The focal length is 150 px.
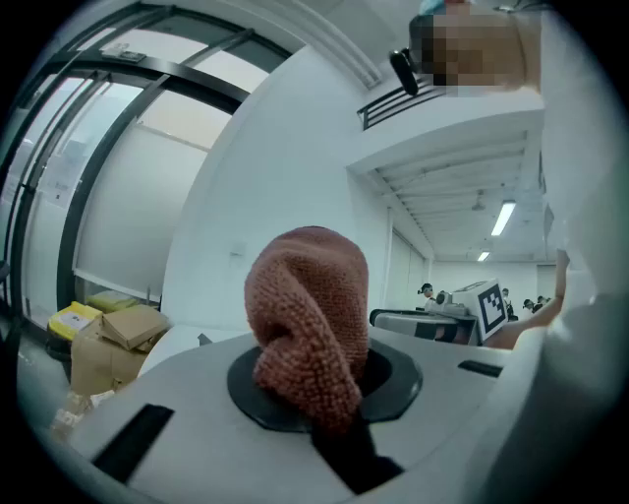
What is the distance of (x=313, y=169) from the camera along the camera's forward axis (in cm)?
124.5

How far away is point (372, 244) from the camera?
6.241ft

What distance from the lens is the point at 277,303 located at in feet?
0.203

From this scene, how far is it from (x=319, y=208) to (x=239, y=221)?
0.702 meters

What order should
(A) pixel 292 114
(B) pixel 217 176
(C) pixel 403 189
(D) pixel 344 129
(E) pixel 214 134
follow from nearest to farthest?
1. (B) pixel 217 176
2. (E) pixel 214 134
3. (A) pixel 292 114
4. (D) pixel 344 129
5. (C) pixel 403 189

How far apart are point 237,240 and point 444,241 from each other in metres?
4.939

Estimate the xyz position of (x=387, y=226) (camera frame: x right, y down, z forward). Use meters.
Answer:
(1.154, -0.372, 2.256)

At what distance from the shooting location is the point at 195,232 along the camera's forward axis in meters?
0.682

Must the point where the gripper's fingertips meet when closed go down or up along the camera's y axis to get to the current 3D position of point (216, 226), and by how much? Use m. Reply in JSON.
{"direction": "up", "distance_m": 0.187}

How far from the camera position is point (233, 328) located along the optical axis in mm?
792

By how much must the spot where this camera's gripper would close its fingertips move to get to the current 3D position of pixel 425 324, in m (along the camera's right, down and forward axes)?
(0.117, 0.032, 0.028)

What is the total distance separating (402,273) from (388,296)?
85.1 cm

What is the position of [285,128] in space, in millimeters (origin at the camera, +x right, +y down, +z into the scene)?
(-265, -1039, 1048)

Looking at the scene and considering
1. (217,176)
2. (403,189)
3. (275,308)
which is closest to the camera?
(275,308)

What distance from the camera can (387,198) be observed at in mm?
2137

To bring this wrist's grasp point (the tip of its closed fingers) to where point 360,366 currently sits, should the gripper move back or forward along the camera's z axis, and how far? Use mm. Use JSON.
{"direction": "back", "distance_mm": 45}

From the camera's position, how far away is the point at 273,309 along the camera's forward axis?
0.061 m

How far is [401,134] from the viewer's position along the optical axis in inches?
40.83

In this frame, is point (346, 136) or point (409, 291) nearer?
point (346, 136)

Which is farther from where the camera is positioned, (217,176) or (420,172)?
(420,172)

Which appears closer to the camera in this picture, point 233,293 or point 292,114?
point 233,293

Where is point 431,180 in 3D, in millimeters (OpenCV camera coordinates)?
(1614, -969, 1657)

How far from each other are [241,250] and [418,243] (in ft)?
13.910

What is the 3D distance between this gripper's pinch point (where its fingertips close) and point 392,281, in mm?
3019

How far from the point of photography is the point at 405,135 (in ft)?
3.286

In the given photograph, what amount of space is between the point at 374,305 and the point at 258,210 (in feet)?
6.157

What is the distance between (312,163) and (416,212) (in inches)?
97.41
